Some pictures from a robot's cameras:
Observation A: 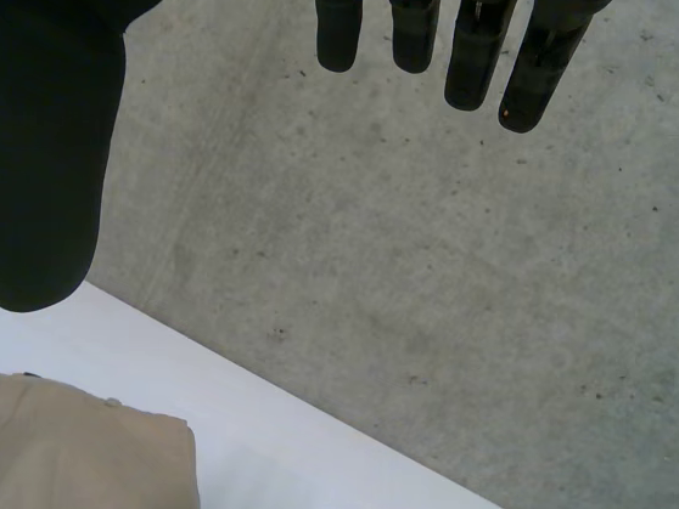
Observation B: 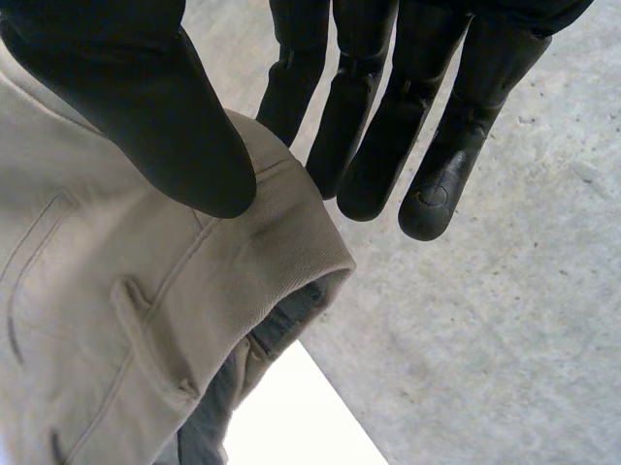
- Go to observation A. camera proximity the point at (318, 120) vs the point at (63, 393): the point at (63, 393)
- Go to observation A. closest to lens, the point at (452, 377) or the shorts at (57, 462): the shorts at (57, 462)
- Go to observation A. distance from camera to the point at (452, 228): 0.668 meters
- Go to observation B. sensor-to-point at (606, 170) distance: 0.576 meters
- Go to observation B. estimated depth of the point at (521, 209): 0.621 meters
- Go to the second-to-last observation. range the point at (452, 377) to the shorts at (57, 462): 0.521 meters
